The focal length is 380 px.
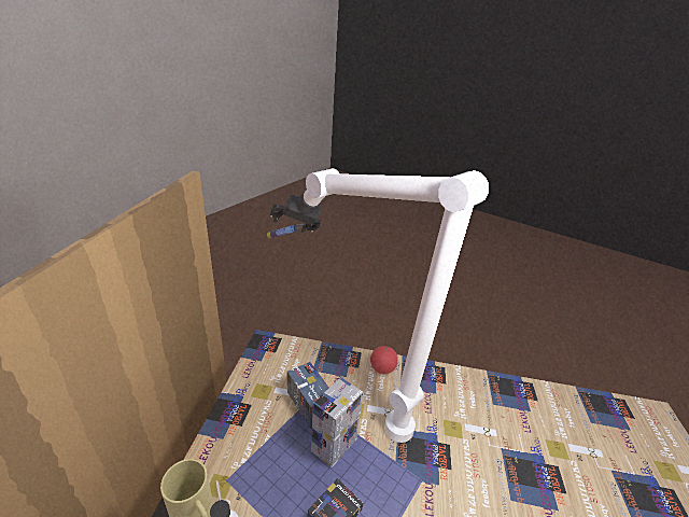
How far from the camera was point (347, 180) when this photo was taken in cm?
75.1

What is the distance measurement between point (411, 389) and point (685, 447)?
73.0 cm

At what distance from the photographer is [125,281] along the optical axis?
75.6 centimetres

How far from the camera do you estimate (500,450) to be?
0.906 m

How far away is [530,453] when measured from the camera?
0.905 m

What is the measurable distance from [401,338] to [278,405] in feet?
4.409

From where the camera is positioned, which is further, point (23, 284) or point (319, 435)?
point (319, 435)

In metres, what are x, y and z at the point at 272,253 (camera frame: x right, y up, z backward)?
(-0.543, 0.037, -2.919)

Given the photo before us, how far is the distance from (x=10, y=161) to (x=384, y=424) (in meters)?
2.453

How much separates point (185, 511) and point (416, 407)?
22.23 inches

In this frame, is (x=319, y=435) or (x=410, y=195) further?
(x=319, y=435)

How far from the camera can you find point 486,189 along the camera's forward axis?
0.595 m

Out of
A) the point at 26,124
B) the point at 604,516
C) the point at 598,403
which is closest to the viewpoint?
the point at 604,516

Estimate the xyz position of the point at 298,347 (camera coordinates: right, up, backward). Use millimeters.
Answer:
(-136, -265, -1147)

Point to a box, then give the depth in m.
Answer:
(305, 389), 0.920 m

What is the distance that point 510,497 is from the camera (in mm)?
817

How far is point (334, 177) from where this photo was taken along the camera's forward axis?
0.780 metres

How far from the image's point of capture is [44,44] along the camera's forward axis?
2066mm
